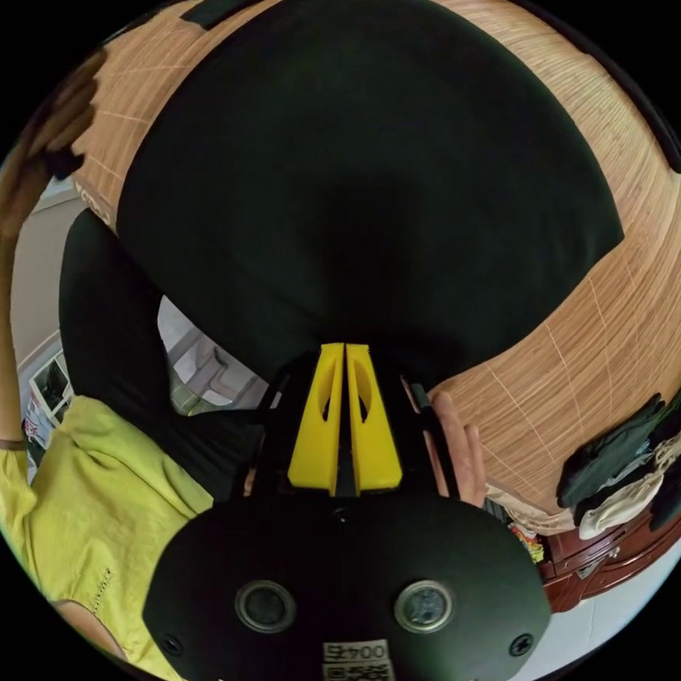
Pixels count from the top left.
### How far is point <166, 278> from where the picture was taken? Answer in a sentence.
Seen from the camera, point <166, 278> lies at a depth of 18.1 centimetres.

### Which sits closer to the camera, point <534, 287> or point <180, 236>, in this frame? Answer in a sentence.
Of the two, point <534, 287> and point <180, 236>, the one nearest the camera is point <534, 287>.

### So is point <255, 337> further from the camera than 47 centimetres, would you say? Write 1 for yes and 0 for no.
0

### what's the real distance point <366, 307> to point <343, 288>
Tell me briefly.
Going straight from point <366, 307> to point <343, 288> covers 2.4 centimetres.

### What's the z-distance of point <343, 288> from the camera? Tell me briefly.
Point <343, 288> has a depth from the camera of 16.6 centimetres.

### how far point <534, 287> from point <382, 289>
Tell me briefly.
Going straight from point <534, 287> to point <382, 289> covers 12.2 centimetres.

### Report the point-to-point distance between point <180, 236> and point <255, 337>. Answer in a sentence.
The real-world distance between point <180, 236> and point <255, 337> is approximately 12.4 centimetres.

